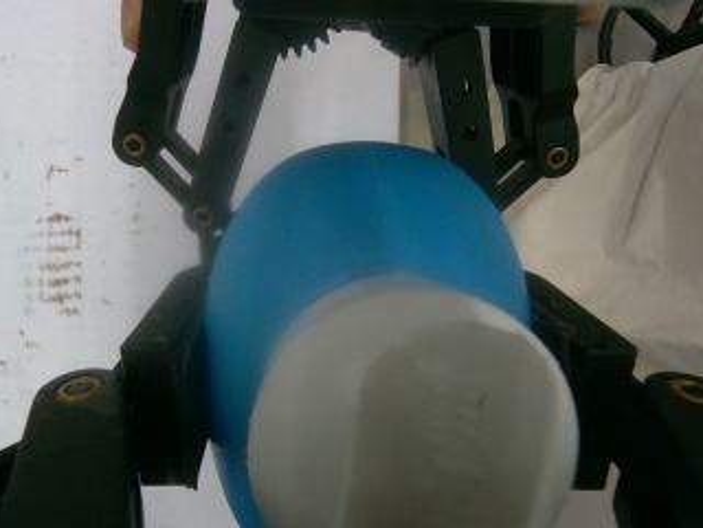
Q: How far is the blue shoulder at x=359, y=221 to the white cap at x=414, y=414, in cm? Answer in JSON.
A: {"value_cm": 2.7}
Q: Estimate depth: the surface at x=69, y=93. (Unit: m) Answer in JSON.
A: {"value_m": 0.314}
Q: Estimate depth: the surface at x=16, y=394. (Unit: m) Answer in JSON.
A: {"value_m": 0.315}
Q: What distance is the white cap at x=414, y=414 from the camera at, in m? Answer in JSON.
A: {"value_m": 0.052}
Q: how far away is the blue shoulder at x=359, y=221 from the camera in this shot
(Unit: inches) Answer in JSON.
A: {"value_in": 2.6}
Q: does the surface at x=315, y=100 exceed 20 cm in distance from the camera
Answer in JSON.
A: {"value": true}
